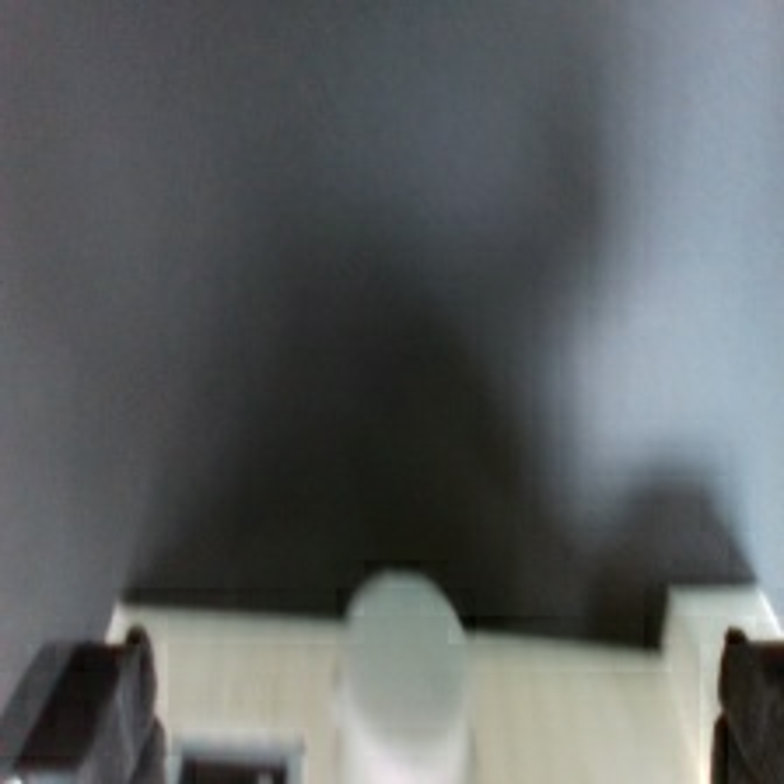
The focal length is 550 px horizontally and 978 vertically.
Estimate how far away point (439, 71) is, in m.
0.092
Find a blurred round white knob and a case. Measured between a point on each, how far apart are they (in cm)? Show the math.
Blurred round white knob: at (404, 666), depth ≈ 8.5 cm
Case: at (561, 684), depth ≈ 12.2 cm
Gap across the image ≈ 3.7 cm
Depth gap = 12.2 − 8.5 = 3.7 cm
Distance = √(gap across the image² + depth gap²) = √(3.7² + 3.7²) = 5.2 cm
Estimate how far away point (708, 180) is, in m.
0.097
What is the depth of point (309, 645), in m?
0.120
